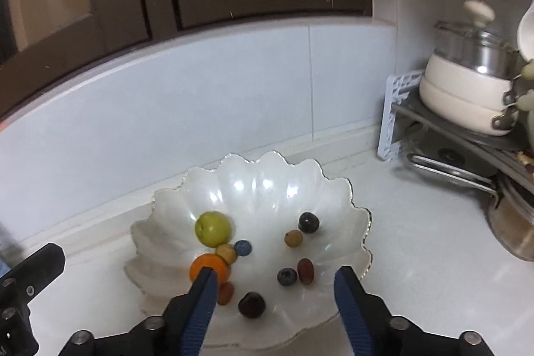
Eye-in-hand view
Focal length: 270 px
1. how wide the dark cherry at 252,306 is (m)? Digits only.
0.027
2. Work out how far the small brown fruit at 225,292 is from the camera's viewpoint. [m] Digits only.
0.279
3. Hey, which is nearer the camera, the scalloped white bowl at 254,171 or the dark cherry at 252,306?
dark cherry
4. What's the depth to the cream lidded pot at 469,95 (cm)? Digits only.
26.2
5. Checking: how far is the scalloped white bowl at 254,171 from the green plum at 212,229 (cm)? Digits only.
11.5
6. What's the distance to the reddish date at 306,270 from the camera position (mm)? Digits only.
292
